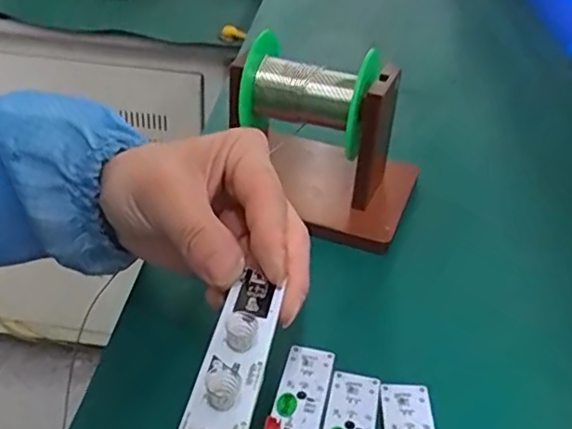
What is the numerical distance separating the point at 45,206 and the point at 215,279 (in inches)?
4.16

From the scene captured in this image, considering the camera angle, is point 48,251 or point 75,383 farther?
point 75,383

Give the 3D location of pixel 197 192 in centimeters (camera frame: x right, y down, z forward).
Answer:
(-3.9, -1.0, 26.6)

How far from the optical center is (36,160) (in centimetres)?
29.2

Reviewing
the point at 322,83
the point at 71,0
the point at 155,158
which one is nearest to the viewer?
the point at 155,158

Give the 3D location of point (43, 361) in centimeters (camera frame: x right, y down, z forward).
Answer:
(-47.8, 29.0, 119.8)

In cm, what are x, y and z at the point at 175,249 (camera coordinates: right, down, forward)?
(-4.7, 1.5, 26.2)

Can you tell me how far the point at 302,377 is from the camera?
0.28 metres

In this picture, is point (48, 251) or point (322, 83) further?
point (322, 83)

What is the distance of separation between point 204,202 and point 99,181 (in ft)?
0.20

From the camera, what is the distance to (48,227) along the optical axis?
0.978 feet

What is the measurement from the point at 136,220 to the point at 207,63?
22.39 inches

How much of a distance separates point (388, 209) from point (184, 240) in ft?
0.66

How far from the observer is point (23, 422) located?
3.715ft

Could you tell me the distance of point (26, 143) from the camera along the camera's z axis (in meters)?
0.29

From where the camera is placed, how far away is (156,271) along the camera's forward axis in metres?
0.33

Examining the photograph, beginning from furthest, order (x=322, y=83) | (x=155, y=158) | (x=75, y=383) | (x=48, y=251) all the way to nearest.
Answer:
(x=75, y=383), (x=322, y=83), (x=48, y=251), (x=155, y=158)

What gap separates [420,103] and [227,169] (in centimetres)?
55.3

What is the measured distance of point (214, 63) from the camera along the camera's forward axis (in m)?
0.79

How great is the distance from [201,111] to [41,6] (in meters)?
0.30

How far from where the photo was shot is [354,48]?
2.246 ft

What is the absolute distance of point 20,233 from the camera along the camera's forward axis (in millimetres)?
313
